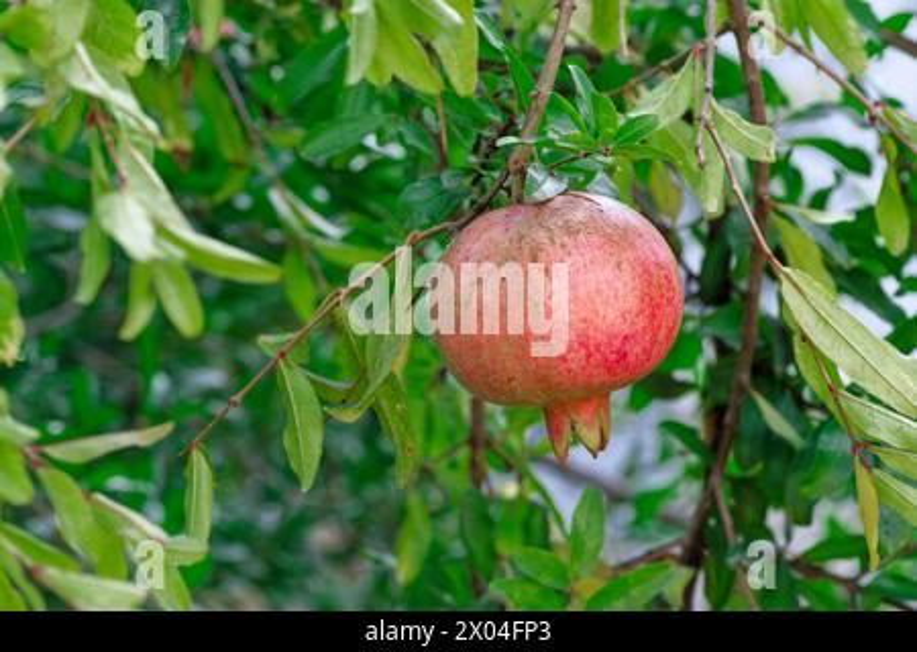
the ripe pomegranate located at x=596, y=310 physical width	82 millimeters.
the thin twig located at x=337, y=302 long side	154 millimeters.
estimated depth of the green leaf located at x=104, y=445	819 millimeters.
